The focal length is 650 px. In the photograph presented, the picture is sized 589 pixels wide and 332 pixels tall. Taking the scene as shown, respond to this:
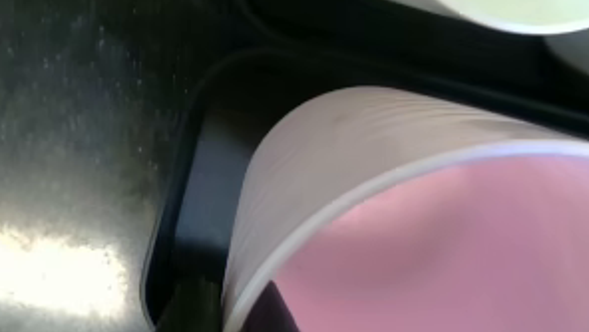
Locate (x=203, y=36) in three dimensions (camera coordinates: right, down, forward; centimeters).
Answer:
(-2.9, -4.0, 19.8)

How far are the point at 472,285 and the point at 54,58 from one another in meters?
0.13

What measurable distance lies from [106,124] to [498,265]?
117 mm

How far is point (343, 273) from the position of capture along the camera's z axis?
16.8 centimetres

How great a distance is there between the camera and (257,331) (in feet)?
0.28

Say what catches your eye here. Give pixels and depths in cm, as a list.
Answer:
- pink cup (526, 297): 14.5 cm

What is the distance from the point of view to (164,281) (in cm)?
20.8

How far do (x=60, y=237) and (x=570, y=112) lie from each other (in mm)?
169

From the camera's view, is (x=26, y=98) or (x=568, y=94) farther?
(x=568, y=94)

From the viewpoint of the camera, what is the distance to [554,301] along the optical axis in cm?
13.9

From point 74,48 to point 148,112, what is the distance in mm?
30

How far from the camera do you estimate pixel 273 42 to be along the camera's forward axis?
0.659ft

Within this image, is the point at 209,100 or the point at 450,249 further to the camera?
the point at 209,100

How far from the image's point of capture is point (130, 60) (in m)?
0.19

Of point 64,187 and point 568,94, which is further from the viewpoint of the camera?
point 568,94

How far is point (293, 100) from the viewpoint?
20.6 cm

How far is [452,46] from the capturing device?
8.36 inches

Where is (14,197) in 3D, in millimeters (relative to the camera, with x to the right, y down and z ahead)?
(-88, 10, 195)
